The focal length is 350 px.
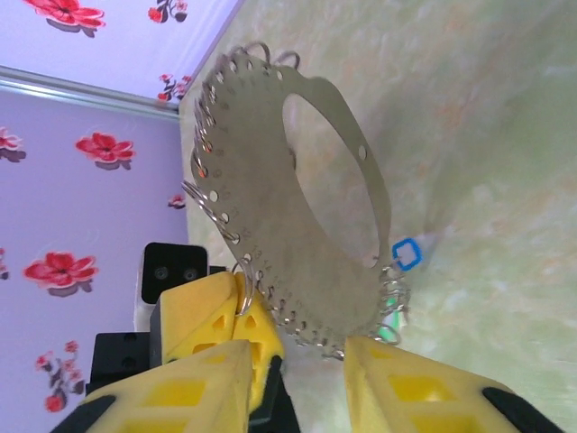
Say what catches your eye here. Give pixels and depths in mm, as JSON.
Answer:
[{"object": "blue key", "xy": [404, 252], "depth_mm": 309}]

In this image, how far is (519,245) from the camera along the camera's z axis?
23.6cm

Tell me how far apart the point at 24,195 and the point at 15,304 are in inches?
8.02

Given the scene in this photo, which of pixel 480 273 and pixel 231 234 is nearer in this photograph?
pixel 231 234

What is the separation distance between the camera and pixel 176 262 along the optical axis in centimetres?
22.7

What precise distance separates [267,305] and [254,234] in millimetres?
30

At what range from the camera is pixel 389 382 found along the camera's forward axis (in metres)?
0.068

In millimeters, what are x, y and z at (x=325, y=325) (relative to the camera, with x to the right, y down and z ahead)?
(16, 49, 160)

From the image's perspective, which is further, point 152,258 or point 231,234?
point 152,258

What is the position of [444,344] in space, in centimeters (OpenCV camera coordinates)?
(12.2, 10.1, 27.7)

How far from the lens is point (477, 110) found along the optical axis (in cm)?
26.1

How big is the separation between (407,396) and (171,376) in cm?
4.9

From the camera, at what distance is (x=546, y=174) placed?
22.4 centimetres

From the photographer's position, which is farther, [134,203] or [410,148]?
[134,203]

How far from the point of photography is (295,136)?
44.2cm

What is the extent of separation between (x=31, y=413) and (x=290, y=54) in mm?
705

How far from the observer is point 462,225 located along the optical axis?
268mm

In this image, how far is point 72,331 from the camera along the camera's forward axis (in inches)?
25.52
